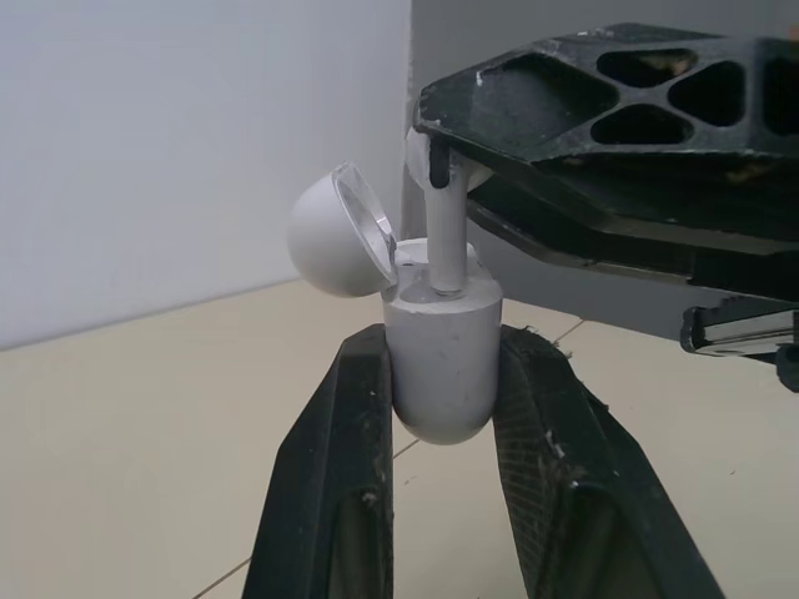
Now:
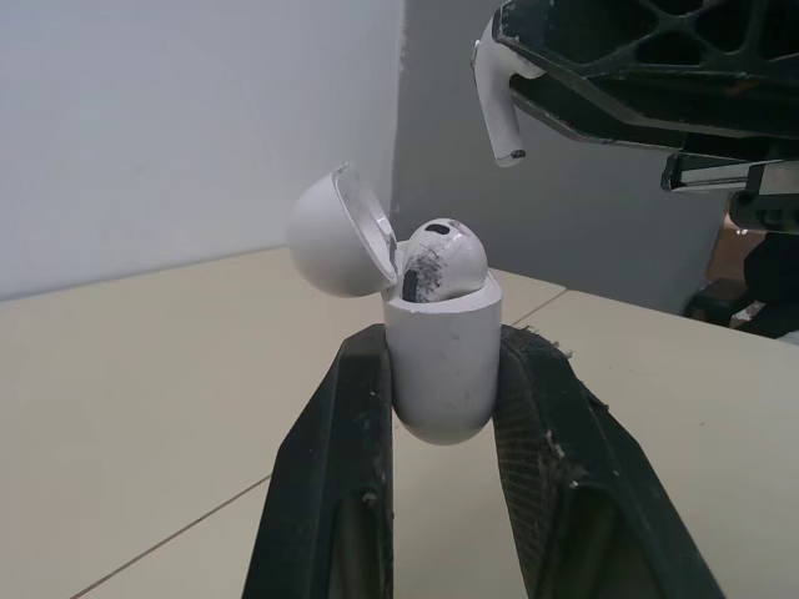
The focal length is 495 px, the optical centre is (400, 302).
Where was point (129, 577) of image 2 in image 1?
out of view
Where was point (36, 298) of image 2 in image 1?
[50, 343]
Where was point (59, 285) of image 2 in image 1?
[72, 328]
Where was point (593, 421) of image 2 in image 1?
on the gripper
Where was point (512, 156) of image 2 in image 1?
moved
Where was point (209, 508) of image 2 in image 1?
[218, 576]
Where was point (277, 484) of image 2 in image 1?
on the gripper
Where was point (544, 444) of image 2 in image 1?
on the gripper
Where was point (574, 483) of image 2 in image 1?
on the gripper
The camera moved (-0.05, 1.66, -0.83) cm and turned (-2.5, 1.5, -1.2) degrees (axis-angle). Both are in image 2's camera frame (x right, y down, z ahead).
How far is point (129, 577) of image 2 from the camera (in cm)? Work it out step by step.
Same point in image 1: out of view, so can't triangulate
Depth ≈ 21.6 cm
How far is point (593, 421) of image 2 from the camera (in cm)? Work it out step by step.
Same point in image 1: it moves with the camera, so can't triangulate
Depth ≈ 6.6 cm
